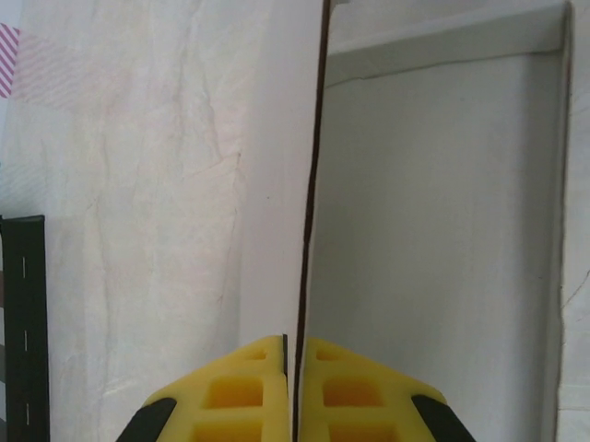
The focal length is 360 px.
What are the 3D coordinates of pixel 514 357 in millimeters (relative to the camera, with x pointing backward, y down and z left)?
(-147, 56, -92)

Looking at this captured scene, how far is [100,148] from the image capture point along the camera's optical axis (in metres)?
0.337

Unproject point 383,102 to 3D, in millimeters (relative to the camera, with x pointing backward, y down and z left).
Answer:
(-178, -59, -47)

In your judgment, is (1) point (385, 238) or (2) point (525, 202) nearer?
(2) point (525, 202)

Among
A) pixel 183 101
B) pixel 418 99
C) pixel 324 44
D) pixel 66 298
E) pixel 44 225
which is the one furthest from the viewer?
pixel 44 225

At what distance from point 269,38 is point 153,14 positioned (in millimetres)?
131

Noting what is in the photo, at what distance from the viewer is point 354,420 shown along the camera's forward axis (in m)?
0.059

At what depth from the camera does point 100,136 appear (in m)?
0.338

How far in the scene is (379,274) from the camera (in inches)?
7.12

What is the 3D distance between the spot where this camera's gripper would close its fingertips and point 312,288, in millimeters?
112

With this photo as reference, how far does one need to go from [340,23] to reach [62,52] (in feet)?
1.115

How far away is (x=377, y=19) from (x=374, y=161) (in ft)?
0.233

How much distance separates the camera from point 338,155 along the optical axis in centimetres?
19.3

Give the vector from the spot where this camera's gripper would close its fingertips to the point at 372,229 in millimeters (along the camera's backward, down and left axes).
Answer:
(-90, -31, -41)

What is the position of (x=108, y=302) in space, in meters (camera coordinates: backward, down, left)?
(-0.332, 0.074, 0.168)

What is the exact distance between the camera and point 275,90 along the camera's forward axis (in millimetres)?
217

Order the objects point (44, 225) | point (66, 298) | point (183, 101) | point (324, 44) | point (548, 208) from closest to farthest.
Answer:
point (548, 208) < point (324, 44) < point (183, 101) < point (66, 298) < point (44, 225)

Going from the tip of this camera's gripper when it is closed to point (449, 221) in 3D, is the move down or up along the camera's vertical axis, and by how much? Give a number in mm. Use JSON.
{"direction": "up", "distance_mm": 35}

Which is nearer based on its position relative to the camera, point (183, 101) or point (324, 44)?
point (324, 44)

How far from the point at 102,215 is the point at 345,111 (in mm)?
256

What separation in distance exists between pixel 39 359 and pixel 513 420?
0.456 m

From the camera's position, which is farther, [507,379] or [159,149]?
[159,149]

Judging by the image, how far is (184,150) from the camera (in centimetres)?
26.7

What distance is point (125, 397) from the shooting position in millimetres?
317

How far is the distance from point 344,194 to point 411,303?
0.209 ft

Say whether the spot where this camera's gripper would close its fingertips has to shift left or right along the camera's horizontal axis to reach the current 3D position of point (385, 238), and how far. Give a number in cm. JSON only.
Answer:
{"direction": "right", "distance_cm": 4.7}

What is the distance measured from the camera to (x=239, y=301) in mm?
236
